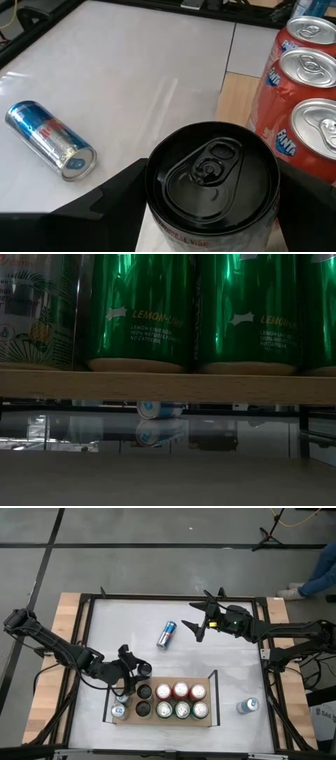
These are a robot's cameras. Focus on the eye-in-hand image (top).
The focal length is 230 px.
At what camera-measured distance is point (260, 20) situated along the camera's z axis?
0.54 meters

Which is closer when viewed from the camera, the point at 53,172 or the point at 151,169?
the point at 151,169

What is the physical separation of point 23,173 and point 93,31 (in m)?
0.37

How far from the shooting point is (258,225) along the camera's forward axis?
2.96 inches

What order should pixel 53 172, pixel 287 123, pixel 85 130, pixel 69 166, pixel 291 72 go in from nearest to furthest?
pixel 287 123 < pixel 291 72 < pixel 69 166 < pixel 53 172 < pixel 85 130

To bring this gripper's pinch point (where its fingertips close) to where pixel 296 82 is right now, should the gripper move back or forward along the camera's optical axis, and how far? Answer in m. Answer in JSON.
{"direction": "forward", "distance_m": 0.072}

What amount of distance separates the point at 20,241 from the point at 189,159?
6.5cm

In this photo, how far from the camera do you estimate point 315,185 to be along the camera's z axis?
2.79 inches

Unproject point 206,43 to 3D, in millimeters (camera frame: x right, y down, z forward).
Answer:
(88, -186, 509)

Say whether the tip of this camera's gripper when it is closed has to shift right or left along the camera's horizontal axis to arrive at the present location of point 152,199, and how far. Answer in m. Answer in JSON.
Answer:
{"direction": "left", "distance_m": 0.023}

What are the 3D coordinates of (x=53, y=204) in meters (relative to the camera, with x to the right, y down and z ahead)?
(-0.145, 0.100, 0.295)

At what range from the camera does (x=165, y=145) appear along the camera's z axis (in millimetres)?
99

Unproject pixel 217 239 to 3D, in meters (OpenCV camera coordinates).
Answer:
(0.016, 0.037, 0.073)

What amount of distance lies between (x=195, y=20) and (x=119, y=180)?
57.6 cm

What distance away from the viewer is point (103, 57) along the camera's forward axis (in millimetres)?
486

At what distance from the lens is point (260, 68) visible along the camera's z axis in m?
0.45

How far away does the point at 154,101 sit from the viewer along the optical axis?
402mm

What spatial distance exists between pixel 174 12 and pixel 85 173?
482mm

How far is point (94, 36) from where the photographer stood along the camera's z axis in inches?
21.12

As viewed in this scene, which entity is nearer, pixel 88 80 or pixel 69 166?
pixel 69 166

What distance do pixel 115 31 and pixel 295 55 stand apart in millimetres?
452

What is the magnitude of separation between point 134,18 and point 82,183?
17.50 inches

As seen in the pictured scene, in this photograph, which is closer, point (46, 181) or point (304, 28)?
point (304, 28)

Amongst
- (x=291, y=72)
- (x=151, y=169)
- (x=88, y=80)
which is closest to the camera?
(x=151, y=169)

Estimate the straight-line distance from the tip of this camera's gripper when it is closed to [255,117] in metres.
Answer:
0.15

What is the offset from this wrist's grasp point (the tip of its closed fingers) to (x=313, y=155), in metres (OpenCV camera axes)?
(0.077, -0.001, 0.031)

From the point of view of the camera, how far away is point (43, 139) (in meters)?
0.30
